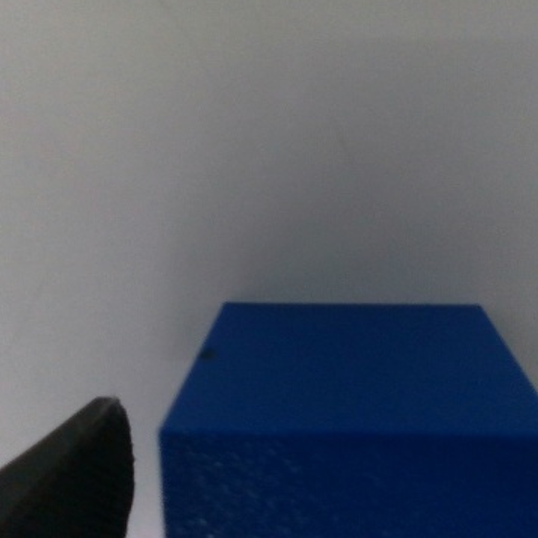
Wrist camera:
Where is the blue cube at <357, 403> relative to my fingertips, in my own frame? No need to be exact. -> right: 0 inches, up: 1 inch and back: 1 inch
